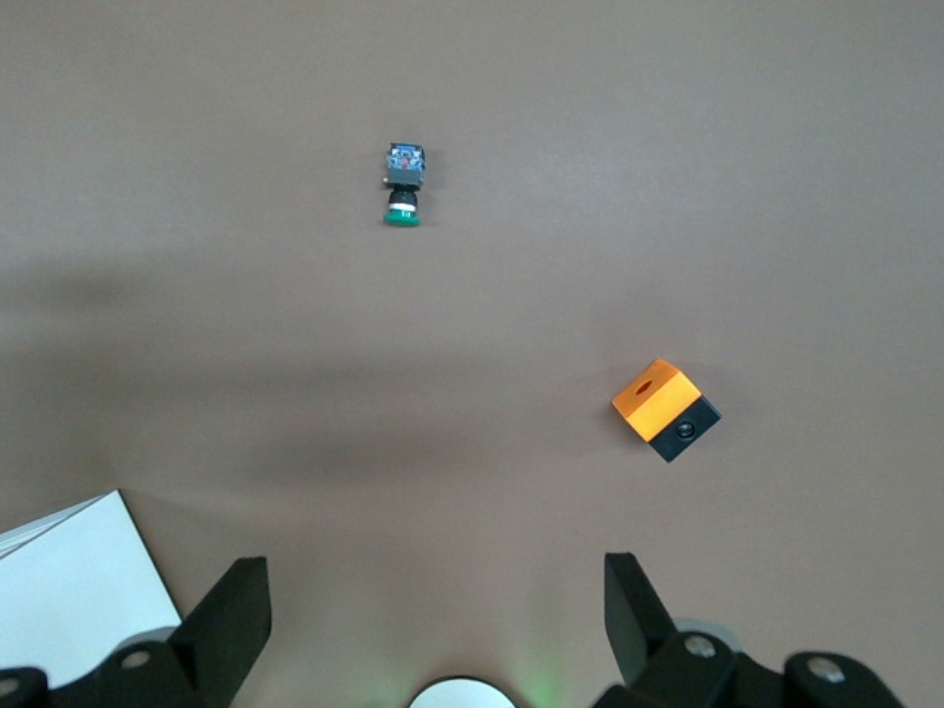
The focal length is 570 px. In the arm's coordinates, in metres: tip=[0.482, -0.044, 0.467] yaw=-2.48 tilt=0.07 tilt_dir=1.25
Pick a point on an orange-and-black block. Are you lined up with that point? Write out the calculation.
Orange-and-black block: pixel (664, 410)
Where the gripper would land: (487, 343)
Error right in the image ≈ 0.176 m
Error up in the image ≈ -0.057 m
Image right, in the arm's axes = (cos(yaw), sin(yaw)) = (cos(-2.48), sin(-2.48)) = (-0.789, -0.614)
Image up, in the arm's axes = (-sin(yaw), cos(yaw)) = (0.614, -0.789)
Move = error right × image right + error up × image up = 0.176 × (-0.789, -0.614) + (-0.057) × (0.614, -0.789) = (-0.174, -0.063) m
Target = tip + move = (0.482, -0.044) + (-0.174, -0.063) = (0.308, -0.107) m
Length of the move = √((-0.174)² + (-0.063)²) = 0.185 m
Lined up (within 0.02 m)? 0.185 ≥ 0.02, so no
